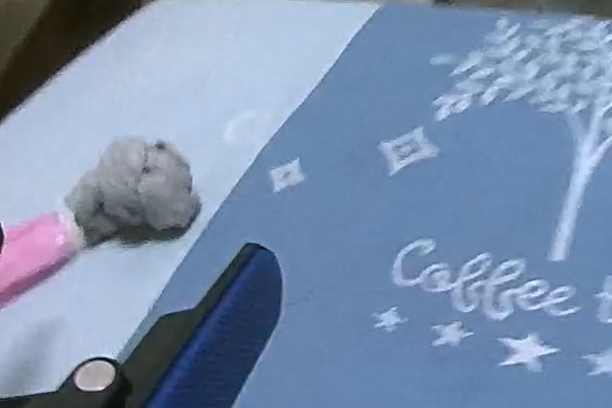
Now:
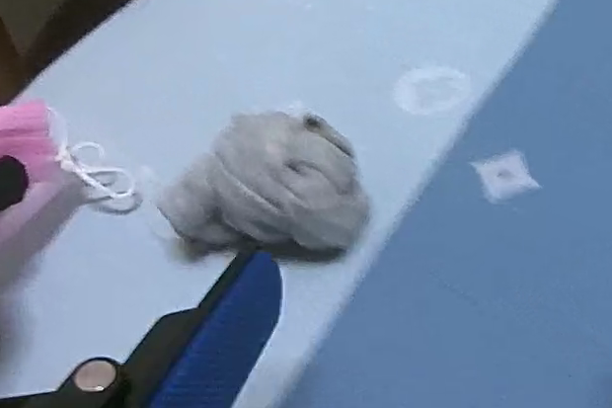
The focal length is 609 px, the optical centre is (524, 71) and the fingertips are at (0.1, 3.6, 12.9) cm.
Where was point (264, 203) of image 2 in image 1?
[127, 192]
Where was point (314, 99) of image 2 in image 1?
[165, 132]
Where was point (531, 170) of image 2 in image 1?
[303, 170]
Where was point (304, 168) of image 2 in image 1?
[154, 171]
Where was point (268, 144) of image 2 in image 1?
[131, 154]
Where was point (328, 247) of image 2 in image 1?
[169, 227]
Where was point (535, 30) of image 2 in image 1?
[323, 77]
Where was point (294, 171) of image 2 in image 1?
[147, 173]
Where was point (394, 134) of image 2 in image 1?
[220, 157]
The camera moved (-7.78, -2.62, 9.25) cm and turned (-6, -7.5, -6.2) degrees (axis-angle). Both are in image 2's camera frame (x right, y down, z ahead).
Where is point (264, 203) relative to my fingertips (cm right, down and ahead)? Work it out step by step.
Match in image 1: (127, 192)
Lens distortion: too large to triangulate
Estimated depth: about 16.8 cm
Right of the camera: about -7.8 cm
Down from the camera: about 4.0 cm
Offset = (right, down, depth) - fingertips = (-7.8, 4.0, 16.8) - (0.1, 3.6, 12.9) = (-7.9, 0.4, 3.9) cm
Between the fingers? no
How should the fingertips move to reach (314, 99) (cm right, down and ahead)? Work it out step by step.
Match in image 1: (165, 132)
Lens distortion: too large to triangulate
Estimated depth: about 25.4 cm
Right of the camera: about -9.1 cm
Down from the camera: about 1.2 cm
Offset = (right, down, depth) - fingertips = (-9.1, 1.2, 25.4) - (0.1, 3.6, 12.9) = (-9.2, -2.4, 12.5) cm
Between the fingers? no
